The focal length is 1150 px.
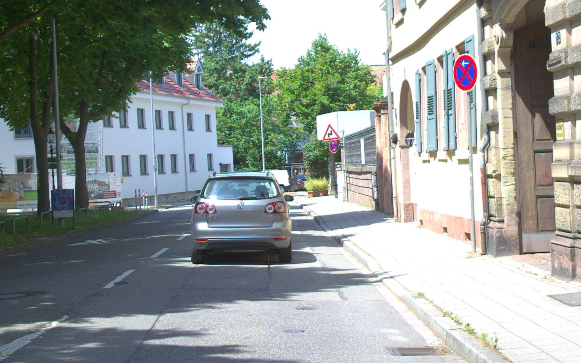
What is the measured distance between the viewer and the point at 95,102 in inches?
1963

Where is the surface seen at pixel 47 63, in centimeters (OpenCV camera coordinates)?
(-855, -415, 4063)

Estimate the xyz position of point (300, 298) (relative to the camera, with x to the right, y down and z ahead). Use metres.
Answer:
(0.12, 1.48, 14.64)

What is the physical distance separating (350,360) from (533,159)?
844cm

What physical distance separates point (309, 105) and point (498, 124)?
5473 cm

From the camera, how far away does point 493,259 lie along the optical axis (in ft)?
58.5

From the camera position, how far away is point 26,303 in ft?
47.7

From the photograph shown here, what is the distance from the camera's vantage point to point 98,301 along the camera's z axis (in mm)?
14329

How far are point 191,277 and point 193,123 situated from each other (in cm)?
6161

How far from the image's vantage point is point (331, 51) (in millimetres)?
74251

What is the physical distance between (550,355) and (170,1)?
2577 cm

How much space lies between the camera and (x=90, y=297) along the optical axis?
48.4 ft

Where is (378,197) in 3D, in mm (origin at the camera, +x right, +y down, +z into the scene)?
(3227, 575, 42187)

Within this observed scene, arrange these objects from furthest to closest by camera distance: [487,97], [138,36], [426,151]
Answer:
[138,36], [426,151], [487,97]

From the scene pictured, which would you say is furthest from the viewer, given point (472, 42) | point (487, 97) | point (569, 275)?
point (472, 42)

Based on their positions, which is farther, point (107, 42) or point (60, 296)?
point (107, 42)

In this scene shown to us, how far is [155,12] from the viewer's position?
3343 centimetres

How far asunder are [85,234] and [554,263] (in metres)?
19.7

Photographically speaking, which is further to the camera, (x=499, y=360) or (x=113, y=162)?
(x=113, y=162)

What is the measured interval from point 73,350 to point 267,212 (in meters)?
8.82

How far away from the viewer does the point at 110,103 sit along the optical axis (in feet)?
165

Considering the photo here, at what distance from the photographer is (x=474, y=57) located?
2109 centimetres

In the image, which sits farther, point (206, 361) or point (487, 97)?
point (487, 97)
